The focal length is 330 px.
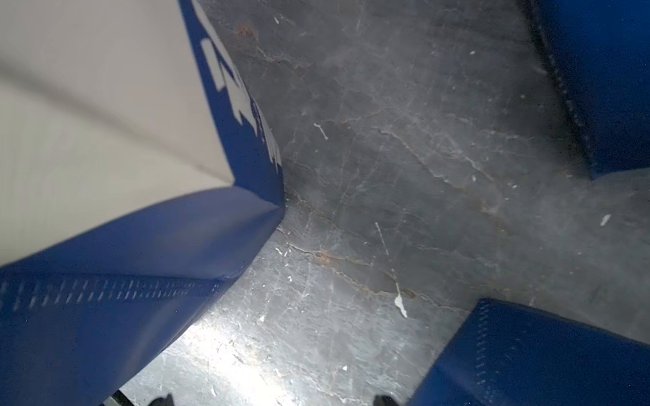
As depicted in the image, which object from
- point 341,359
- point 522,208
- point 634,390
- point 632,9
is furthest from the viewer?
point 522,208

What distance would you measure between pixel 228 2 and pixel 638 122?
0.279m

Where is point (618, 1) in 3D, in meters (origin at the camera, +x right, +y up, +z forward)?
(0.147, 0.095, 0.203)

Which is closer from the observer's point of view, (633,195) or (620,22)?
(620,22)

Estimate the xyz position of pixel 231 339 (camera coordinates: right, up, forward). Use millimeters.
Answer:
(-73, -98, 241)

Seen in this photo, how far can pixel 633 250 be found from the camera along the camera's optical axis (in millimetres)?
266

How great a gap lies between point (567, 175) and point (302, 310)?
8.28 inches

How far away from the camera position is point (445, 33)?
0.276 meters

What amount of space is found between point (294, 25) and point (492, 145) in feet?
0.566

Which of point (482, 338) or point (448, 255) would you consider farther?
point (448, 255)

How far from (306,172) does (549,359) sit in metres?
0.175

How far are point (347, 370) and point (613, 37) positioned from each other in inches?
9.57

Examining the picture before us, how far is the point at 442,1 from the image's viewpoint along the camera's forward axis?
278 mm

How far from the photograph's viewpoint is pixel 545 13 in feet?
0.796

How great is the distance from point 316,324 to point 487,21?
0.247 m

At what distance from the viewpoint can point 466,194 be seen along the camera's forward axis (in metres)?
0.264

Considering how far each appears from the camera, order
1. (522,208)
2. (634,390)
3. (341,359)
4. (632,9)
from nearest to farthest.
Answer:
(634,390) < (632,9) < (341,359) < (522,208)

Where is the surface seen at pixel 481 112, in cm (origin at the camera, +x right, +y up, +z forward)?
(11.2, 6.1, 27.1)

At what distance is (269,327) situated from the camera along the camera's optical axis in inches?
9.59

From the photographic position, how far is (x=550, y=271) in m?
0.261

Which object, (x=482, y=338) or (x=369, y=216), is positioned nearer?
(x=482, y=338)

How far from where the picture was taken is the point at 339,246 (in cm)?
25.4

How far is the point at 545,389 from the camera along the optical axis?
6.59 inches
